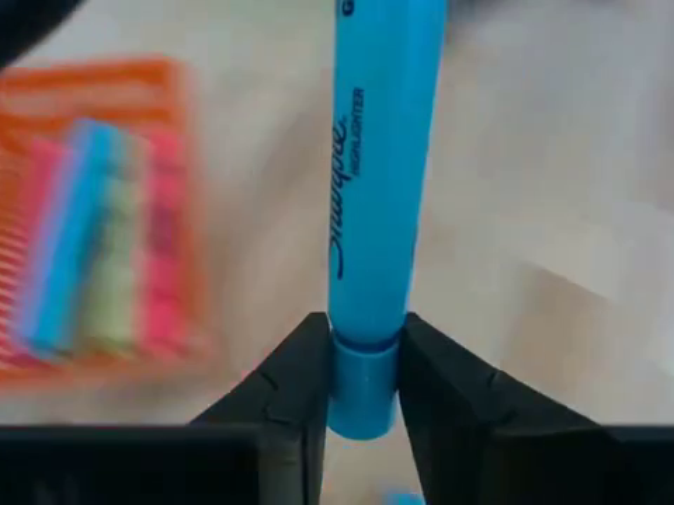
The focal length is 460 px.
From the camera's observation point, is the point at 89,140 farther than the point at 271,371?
Yes

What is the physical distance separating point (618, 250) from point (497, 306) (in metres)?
0.088

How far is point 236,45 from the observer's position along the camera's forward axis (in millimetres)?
305

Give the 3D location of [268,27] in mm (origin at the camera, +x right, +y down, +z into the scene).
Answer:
(-47, -156, 313)

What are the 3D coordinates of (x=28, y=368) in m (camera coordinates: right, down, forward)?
(-0.127, 0.048, 0.181)

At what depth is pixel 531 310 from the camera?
0.257 metres

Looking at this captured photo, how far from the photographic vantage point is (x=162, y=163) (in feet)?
0.797

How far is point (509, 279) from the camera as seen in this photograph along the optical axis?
263 mm

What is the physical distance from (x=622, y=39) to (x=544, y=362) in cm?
25.8

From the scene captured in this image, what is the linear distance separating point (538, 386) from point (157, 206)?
0.222m

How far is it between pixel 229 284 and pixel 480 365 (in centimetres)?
18.6

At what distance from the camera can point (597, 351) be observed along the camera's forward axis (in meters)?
0.253

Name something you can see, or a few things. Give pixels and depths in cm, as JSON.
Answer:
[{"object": "blue marker", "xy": [372, 197], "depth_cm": 7.9}]

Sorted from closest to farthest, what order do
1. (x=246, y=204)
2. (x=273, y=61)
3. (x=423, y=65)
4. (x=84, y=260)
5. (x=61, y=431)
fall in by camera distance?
1. (x=61, y=431)
2. (x=423, y=65)
3. (x=84, y=260)
4. (x=246, y=204)
5. (x=273, y=61)

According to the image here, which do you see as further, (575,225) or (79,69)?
(575,225)

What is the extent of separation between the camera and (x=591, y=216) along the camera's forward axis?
0.283 meters

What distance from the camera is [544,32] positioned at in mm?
337

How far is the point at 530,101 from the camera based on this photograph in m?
0.312
